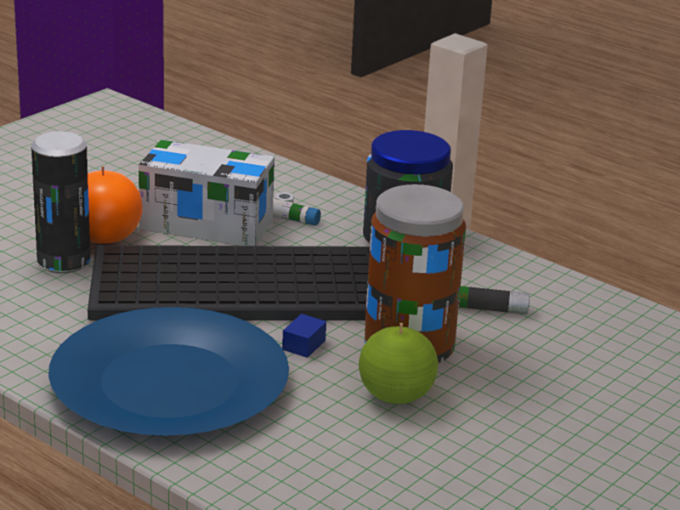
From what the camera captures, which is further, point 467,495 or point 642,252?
point 642,252

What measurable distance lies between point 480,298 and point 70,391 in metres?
0.413

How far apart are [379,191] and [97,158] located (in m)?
0.382

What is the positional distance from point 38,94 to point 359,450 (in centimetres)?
216.7

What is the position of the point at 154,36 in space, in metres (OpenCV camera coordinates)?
(-0.379, -0.445, 3.185)

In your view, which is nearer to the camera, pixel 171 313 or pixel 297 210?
pixel 171 313

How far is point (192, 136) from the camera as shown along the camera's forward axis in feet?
6.107

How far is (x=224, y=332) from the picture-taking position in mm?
1442

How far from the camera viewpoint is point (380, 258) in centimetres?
138.3

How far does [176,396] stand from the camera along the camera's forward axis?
4.459ft

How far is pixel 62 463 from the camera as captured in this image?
254.3 centimetres

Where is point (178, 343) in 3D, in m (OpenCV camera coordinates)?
(-0.149, 0.082, 1.436)

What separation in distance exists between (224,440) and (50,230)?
33.6cm

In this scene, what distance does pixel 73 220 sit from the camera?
5.001 ft

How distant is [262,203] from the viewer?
1.618 metres

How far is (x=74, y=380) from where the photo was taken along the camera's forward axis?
136.0cm

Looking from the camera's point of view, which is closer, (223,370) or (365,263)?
(223,370)
